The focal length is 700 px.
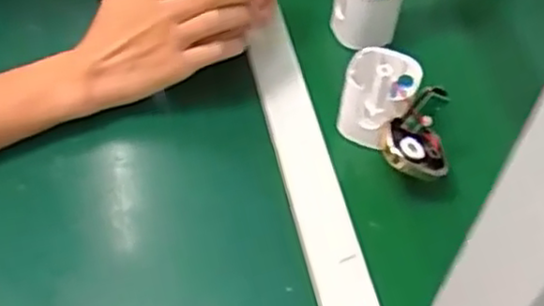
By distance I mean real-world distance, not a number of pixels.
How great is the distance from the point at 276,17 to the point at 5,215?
11.40 inches

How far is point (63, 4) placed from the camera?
719mm

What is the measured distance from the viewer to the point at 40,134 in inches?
22.81

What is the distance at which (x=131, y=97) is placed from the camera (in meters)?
0.590

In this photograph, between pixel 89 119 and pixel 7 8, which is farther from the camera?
pixel 7 8

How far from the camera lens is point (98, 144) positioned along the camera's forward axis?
59.0cm

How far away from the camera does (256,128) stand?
60.5 cm

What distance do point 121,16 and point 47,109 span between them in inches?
3.87

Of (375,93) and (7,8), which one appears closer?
(375,93)

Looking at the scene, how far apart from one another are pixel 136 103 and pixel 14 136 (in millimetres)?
105

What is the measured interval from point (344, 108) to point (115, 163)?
199mm

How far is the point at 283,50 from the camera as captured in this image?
645mm

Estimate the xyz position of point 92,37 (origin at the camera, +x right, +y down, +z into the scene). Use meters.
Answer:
(-0.151, -0.097, 0.581)

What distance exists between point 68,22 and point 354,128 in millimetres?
320

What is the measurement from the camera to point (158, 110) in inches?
23.95

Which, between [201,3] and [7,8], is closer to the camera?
[201,3]

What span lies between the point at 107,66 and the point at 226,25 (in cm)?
10.5

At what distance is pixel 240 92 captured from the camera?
61.7 centimetres

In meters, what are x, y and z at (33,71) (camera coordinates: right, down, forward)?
(-0.201, -0.069, 0.580)

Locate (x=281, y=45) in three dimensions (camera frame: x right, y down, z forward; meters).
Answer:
(0.008, -0.098, 0.644)

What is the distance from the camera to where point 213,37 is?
571mm
